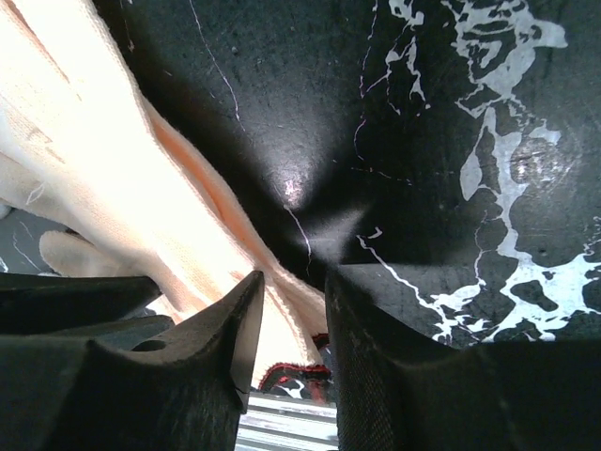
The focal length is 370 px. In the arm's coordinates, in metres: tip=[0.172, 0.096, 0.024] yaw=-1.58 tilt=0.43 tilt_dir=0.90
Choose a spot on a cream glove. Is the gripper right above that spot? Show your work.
Cream glove: pixel (92, 159)
Where the gripper would land: (307, 256)
Gap right in the image ≈ -0.087 m
Gap up in the image ≈ 0.039 m
Image right, in the arm's axes = (cos(yaw), sin(yaw)) = (cos(-1.58), sin(-1.58)) = (-0.009, -1.000)
Image up, in the arm's axes = (-sin(yaw), cos(yaw)) = (1.000, -0.009)
Move = gap right · image right + gap up · image up = -0.087 · (-0.009, -1.000) + 0.039 · (1.000, -0.009) = (0.040, 0.087) m
Goal = tip + move = (0.172, 0.096) + (0.040, 0.087) = (0.212, 0.183) m
Distance to move = √(0.040² + 0.087²) = 0.096 m
Lined up (within 0.02 m)? 0.096 ≥ 0.02, so no
